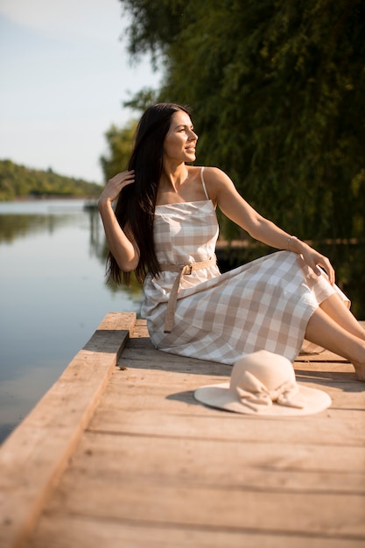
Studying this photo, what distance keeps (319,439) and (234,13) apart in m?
5.17

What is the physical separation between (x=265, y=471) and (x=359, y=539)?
0.36 m

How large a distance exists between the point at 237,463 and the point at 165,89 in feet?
20.3

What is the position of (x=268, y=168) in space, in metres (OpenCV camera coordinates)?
(0.81, -0.99, 6.41)

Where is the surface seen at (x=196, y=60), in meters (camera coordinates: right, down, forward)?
(0.13, -2.04, 6.54)

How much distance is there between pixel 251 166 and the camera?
251 inches

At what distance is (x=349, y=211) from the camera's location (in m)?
7.01

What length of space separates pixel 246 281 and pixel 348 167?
4.22 m

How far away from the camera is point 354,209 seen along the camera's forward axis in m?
7.00

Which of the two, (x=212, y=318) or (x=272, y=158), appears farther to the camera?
(x=272, y=158)

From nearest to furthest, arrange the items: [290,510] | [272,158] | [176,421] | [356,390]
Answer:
1. [290,510]
2. [176,421]
3. [356,390]
4. [272,158]

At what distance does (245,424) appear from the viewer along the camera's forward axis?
2.10 metres

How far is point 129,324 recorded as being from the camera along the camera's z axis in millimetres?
3559

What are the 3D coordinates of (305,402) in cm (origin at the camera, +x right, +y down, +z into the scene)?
(42, 43, 230)

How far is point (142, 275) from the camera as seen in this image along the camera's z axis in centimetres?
327

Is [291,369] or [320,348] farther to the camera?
[320,348]

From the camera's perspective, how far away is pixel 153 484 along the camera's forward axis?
5.39 ft

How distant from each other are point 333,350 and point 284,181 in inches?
149

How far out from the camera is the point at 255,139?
6.28m

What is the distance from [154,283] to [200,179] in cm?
55

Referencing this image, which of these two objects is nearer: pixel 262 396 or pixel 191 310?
pixel 262 396

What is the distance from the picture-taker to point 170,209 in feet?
10.6

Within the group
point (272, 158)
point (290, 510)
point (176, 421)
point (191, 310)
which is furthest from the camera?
point (272, 158)
